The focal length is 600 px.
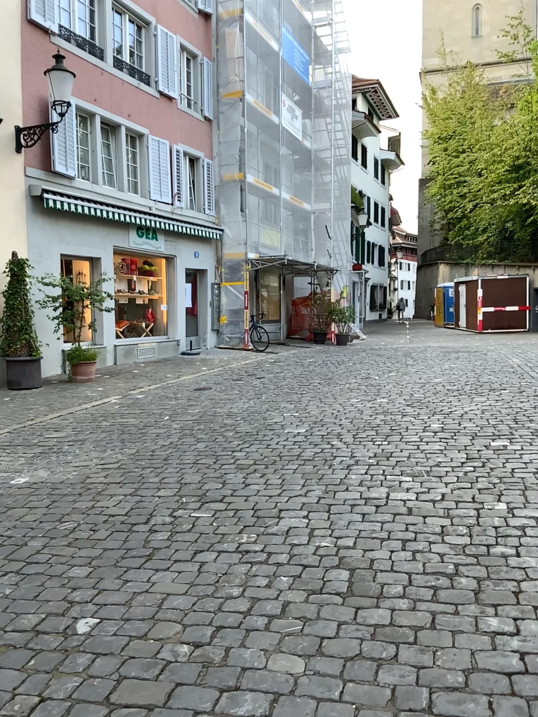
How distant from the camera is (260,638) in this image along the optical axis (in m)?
2.39

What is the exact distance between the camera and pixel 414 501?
3770mm

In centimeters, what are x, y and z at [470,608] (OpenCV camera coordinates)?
(84, 105, 250)

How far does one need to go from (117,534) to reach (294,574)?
1.23m

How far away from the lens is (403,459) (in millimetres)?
4695

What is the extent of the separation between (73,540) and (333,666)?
1967 millimetres

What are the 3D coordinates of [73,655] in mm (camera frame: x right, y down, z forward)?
(-787, 1193, 2379)

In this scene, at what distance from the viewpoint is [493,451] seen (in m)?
4.73

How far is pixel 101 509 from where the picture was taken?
4.06 m

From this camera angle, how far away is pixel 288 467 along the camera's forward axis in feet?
15.4

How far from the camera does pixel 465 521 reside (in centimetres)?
340

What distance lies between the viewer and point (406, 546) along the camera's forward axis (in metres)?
3.13

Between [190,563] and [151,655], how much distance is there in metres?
0.80

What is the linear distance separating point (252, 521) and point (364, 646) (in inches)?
57.0

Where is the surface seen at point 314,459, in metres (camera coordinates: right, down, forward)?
(0.36, 0.84, 4.88)

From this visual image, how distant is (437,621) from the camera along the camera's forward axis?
94.9 inches
